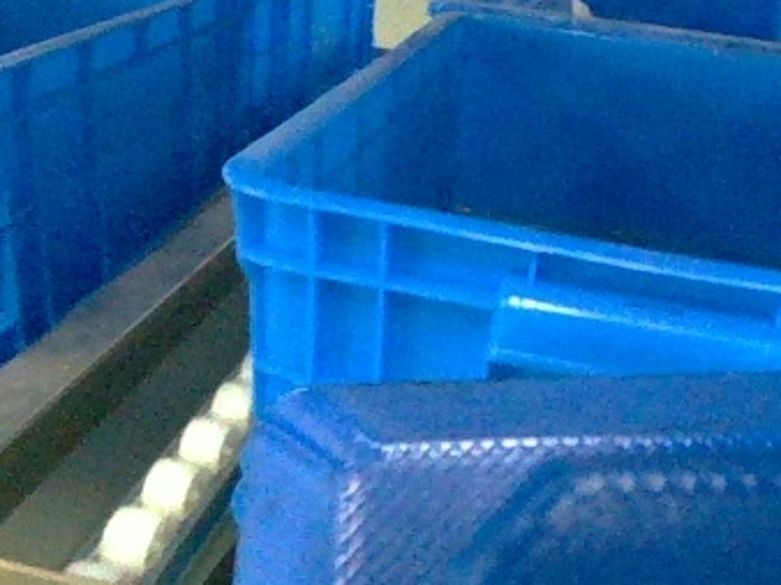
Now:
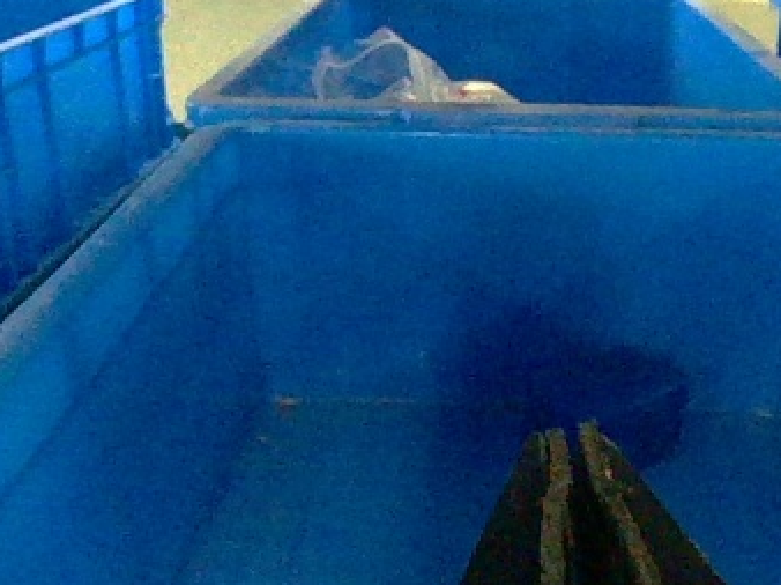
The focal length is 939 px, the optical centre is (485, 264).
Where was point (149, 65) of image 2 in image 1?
out of view
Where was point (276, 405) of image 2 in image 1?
[456, 210]
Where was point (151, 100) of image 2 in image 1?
[364, 21]
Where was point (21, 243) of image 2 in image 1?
[280, 101]
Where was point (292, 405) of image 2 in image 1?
[467, 212]
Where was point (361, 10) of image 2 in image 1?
out of view
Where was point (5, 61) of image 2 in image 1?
out of view
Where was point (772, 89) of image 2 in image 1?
out of view
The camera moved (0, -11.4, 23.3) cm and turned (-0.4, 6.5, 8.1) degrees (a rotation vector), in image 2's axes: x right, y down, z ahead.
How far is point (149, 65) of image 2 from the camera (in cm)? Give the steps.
Same point in image 1: out of view, so can't triangulate
Depth by eye ≈ 87.1 cm
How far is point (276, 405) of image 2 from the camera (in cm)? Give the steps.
Same point in image 1: (456, 210)
Lens distortion: small
Without the rotation = (456, 210) rotated by (0.4, -6.5, -8.1) degrees = (341, 215)
Disparity in y = 215 - 405 = -190 px
Pixels from centre = 215 - 264 = -49 px
Depth = (focal length × move down - pixels from centre × move ahead) / disparity = (939 × (-11.4) - (-49) × 23.3) / (-190) = (-10704.6 - (-1141.7)) / (-190) = -9562.9 / (-190) = 50.3 cm
